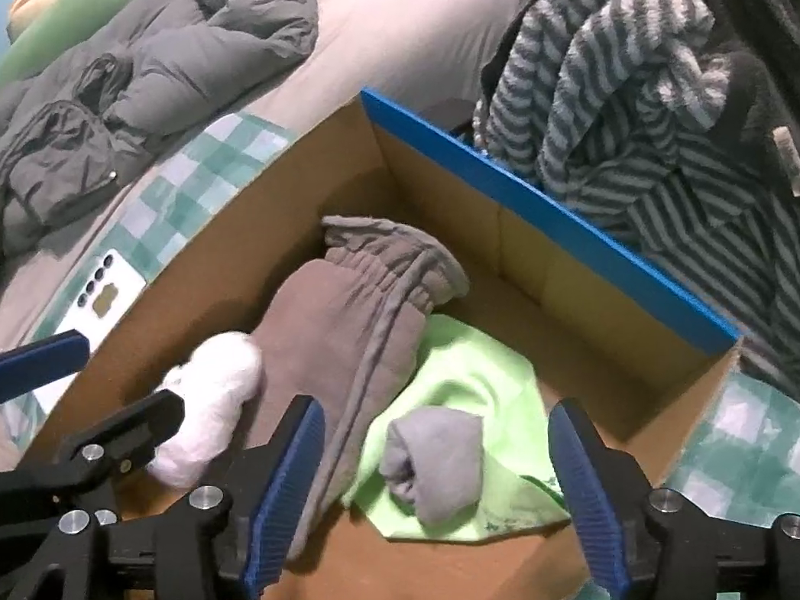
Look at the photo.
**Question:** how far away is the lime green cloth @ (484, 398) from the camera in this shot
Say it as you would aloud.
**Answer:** Twenty-seven centimetres.

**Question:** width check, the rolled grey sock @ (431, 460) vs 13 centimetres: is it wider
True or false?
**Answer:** False.

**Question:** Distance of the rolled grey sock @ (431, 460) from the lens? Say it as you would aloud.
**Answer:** Twenty-two centimetres.

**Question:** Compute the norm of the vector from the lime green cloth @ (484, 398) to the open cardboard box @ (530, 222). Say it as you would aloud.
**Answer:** Eleven centimetres.

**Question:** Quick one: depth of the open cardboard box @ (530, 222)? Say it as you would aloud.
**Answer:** Twenty-one centimetres.

